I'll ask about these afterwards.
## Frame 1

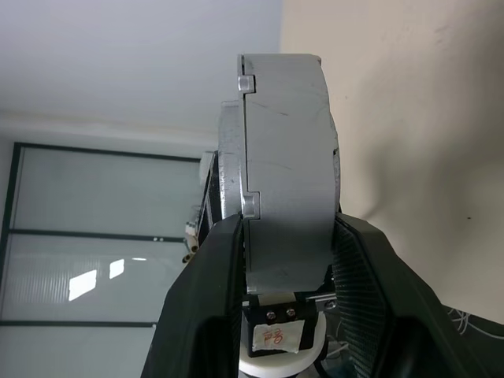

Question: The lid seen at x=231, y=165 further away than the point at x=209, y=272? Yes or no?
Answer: Yes

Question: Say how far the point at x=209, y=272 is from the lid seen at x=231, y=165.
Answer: 4.1 cm

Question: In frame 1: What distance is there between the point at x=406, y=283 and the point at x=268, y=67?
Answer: 7.6 cm

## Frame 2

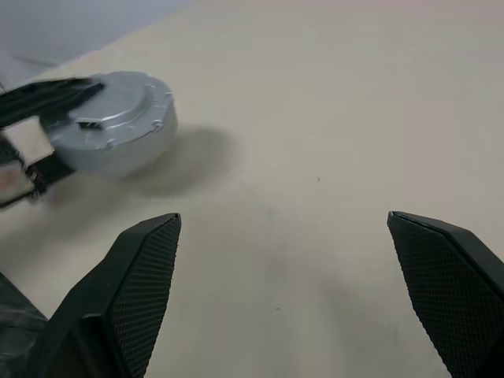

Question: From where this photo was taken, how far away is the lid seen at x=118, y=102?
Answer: 18.8 cm

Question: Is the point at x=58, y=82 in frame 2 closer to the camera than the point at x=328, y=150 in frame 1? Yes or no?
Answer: No

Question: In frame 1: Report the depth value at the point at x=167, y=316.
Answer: 6.1 cm

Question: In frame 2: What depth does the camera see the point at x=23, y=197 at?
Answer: 18.3 cm

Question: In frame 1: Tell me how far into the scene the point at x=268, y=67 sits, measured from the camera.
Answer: 10.3 cm

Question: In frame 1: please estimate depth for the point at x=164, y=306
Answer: 6.3 cm

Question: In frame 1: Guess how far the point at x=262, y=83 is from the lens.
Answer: 9.9 cm

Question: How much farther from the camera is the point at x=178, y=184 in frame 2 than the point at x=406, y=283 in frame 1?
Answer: 18.2 cm

